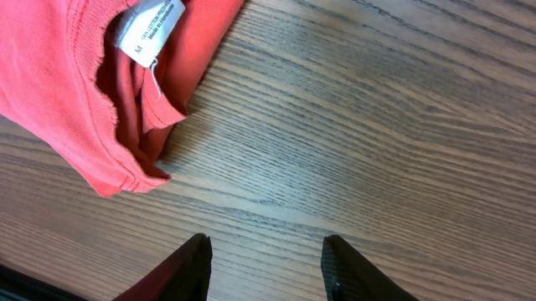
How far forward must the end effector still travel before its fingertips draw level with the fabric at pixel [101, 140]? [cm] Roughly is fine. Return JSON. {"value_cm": 6}
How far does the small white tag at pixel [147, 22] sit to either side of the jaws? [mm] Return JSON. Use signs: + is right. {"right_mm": -51}
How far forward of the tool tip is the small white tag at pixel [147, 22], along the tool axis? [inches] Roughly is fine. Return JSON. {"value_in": 2}
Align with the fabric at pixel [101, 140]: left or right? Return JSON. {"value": "left"}
